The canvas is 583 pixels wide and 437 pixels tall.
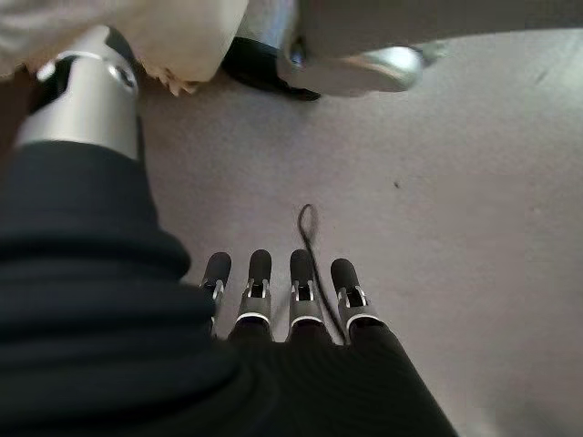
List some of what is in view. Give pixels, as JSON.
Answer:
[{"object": "cushion", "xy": [172, 42]}]

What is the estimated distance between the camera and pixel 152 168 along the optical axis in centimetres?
58.6

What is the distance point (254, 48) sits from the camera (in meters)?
0.506

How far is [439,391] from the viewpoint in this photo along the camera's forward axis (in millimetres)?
729

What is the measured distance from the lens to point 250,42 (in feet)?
1.655

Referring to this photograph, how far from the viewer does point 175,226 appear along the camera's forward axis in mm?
620

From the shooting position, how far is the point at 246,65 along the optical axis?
1.703ft

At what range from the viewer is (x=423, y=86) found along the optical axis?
54.6 cm

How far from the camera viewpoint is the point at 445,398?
734 mm
